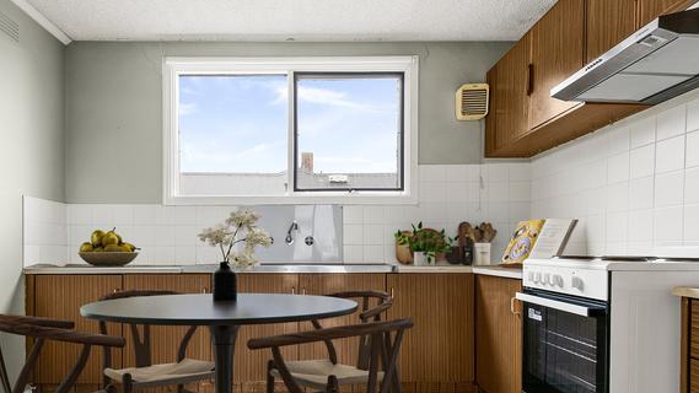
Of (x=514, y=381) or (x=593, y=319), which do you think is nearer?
(x=593, y=319)

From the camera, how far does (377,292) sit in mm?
3237

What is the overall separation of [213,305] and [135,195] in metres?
2.77

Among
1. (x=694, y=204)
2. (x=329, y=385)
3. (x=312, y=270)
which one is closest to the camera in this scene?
(x=329, y=385)

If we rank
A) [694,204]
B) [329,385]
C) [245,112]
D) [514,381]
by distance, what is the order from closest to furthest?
[329,385] < [694,204] < [514,381] < [245,112]

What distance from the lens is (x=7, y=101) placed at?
4.15 meters

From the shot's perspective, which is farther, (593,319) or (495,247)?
(495,247)

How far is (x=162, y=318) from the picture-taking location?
2.09 metres

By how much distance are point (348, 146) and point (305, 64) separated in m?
0.68

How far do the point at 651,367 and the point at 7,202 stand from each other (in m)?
3.51

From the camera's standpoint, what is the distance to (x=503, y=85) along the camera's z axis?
4599mm

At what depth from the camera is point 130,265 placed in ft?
15.4

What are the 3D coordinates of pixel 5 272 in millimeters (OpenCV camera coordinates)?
(-2015, 443, 4145)

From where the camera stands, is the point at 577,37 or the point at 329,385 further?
the point at 577,37

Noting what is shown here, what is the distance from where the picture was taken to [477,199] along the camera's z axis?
509cm

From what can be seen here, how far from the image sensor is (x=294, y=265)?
4826mm

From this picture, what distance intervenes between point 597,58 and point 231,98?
309 centimetres

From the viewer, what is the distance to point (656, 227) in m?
3.36

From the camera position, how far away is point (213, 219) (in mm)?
5036

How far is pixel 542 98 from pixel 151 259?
9.48 ft

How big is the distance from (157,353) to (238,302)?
2.03 m

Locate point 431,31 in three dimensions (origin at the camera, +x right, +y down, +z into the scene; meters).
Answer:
(0.57, -1.14, 4.89)

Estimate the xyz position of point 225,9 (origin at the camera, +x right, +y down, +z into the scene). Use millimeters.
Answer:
(-770, -1162, 4387)
